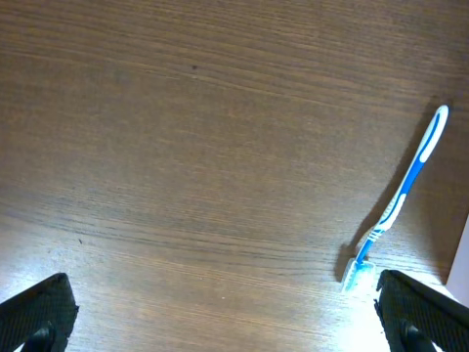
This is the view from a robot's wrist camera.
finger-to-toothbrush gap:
25 centimeters
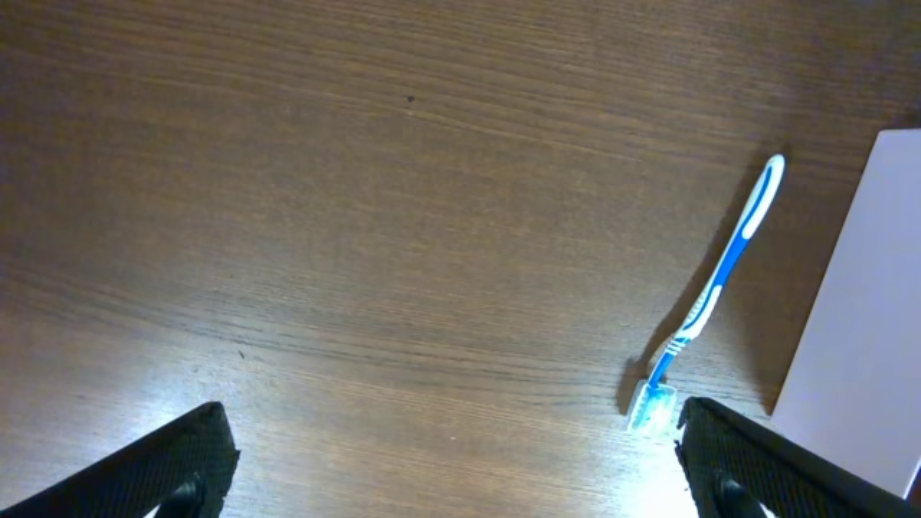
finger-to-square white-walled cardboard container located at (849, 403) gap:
25 centimeters
